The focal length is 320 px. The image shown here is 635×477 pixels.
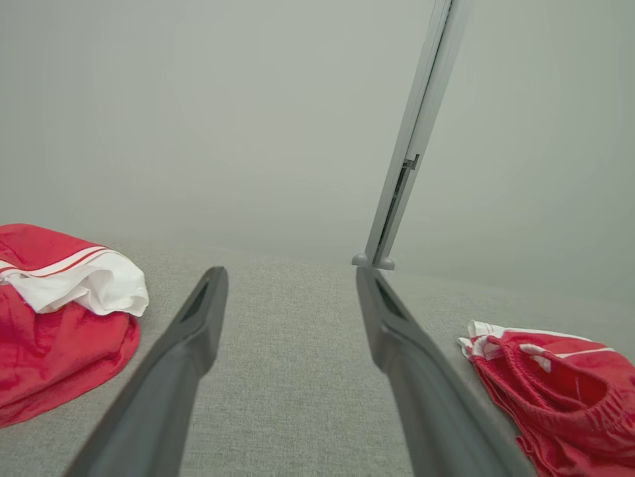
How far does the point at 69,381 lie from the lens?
0.672ft

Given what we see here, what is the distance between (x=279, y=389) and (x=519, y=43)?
0.80m

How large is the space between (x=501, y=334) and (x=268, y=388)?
0.22m

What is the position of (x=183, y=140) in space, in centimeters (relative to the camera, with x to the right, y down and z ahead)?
(-29.1, -21.4, 69.9)

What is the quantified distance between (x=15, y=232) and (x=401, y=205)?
71.1 cm

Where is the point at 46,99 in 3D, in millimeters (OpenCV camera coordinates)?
(-563, -290, 639)

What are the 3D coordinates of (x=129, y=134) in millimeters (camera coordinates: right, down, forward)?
(-406, -224, 683)

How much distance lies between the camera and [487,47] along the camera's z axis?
67.4 cm

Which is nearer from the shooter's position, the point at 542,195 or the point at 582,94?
the point at 582,94

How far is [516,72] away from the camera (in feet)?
2.29

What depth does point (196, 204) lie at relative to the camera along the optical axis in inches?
29.82

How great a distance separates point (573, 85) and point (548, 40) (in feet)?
0.37

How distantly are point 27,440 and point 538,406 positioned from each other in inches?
13.29

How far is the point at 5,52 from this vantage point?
59.8 centimetres

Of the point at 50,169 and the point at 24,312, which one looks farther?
the point at 50,169

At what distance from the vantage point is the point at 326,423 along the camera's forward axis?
223 mm

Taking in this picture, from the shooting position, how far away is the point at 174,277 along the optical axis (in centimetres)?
35.7

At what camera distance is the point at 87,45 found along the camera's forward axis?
2.001ft

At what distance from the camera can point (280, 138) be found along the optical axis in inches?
28.12

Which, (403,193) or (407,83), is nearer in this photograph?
(407,83)

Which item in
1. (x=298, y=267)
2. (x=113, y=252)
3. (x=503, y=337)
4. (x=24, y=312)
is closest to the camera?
(x=24, y=312)

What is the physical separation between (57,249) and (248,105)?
0.49m

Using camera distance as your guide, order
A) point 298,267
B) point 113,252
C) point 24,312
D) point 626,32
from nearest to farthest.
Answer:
point 24,312
point 113,252
point 298,267
point 626,32
